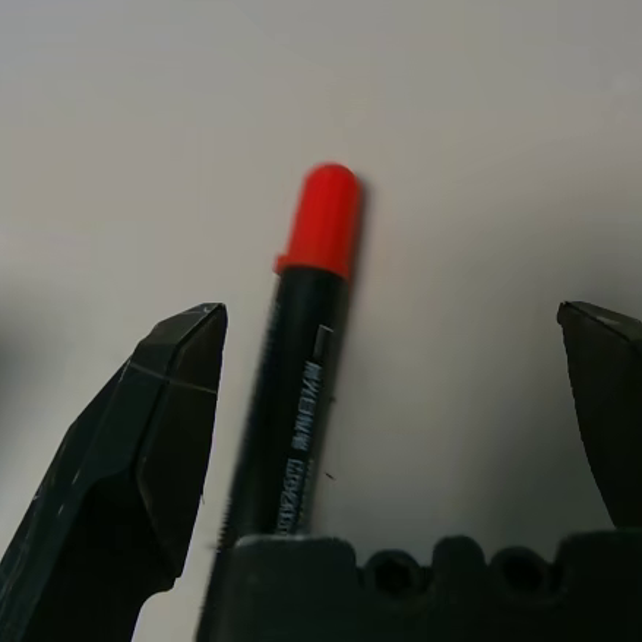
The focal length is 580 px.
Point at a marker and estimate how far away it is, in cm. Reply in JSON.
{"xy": [271, 495], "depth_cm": 12.6}
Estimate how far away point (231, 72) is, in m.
0.19
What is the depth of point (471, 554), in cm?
6.1
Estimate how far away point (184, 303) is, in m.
0.16
